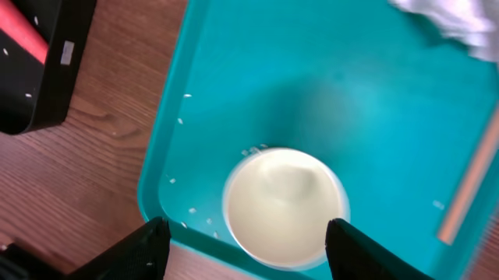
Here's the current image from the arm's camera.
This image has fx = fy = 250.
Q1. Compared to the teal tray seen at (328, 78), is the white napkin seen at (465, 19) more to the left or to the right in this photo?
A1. right

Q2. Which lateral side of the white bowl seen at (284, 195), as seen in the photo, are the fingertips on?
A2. left

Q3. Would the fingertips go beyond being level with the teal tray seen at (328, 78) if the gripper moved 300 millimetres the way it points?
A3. yes

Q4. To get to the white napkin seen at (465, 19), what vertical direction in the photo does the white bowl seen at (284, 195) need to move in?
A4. up

